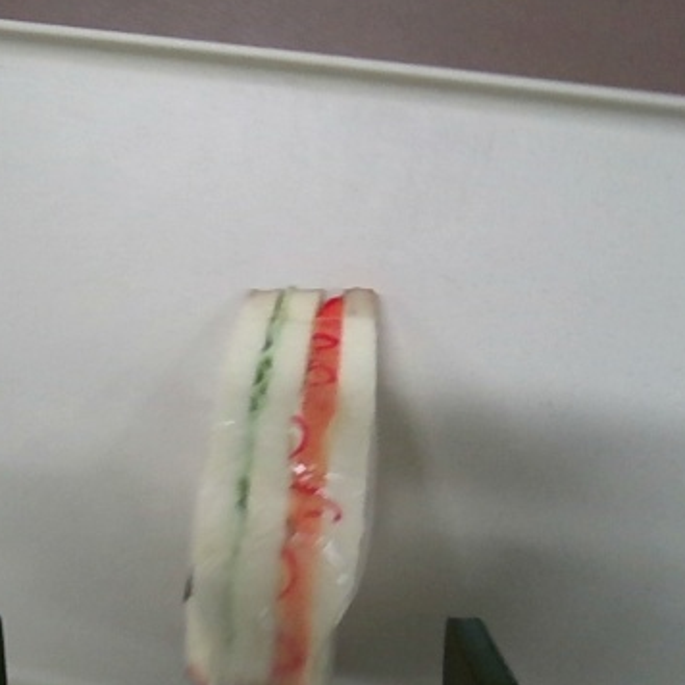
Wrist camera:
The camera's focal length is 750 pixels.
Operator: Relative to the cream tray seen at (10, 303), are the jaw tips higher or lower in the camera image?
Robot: lower
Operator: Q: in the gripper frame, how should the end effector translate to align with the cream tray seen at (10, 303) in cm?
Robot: left by 9.3 centimetres, up by 6.4 centimetres
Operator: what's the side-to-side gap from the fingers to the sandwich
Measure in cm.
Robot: right by 1.2 centimetres
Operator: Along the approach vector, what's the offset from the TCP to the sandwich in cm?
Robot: about 4.9 centimetres
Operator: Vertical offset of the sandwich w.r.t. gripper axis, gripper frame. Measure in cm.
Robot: up by 0.9 centimetres
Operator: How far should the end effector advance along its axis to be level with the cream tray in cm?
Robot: about 13.5 centimetres
